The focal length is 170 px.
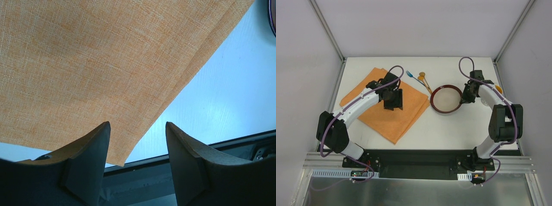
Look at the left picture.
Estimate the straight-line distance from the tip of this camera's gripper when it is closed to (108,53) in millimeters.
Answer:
109

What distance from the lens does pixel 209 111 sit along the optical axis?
0.311m

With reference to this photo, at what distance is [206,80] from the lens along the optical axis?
0.271 metres

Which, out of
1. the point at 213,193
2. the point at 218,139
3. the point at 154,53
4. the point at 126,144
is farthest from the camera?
the point at 218,139

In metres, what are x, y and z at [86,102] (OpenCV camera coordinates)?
(-0.071, -0.006, 0.240)

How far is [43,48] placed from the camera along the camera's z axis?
193 mm

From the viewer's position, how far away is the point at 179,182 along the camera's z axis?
9.7cm

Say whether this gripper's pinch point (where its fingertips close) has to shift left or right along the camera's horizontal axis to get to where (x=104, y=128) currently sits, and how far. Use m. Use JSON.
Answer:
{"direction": "left", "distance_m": 0.022}

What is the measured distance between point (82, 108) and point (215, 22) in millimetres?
210

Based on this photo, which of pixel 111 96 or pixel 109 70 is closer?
pixel 109 70

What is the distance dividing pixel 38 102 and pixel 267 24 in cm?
33.9

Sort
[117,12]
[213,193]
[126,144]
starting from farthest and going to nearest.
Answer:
1. [126,144]
2. [117,12]
3. [213,193]

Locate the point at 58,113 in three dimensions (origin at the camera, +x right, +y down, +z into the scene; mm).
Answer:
(-109, 10, 240)

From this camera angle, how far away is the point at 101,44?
0.672ft

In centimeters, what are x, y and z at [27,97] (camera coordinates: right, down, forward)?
(-13.9, -1.1, 21.8)

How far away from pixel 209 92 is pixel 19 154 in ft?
1.075

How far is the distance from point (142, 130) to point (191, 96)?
9.9 centimetres

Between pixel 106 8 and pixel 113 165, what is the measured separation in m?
0.274

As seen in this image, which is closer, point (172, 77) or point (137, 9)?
point (137, 9)

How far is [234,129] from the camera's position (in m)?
0.359

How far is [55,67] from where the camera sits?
207 mm

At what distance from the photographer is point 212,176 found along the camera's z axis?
54 millimetres

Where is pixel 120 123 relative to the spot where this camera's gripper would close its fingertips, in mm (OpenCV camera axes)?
(-23, 10, 123)

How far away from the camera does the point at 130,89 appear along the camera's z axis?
0.804 ft

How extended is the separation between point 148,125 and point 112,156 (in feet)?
0.270

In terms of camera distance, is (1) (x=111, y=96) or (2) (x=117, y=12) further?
(1) (x=111, y=96)

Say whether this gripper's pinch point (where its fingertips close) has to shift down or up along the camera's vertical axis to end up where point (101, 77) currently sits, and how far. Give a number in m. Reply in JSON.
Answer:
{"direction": "up", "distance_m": 0.055}
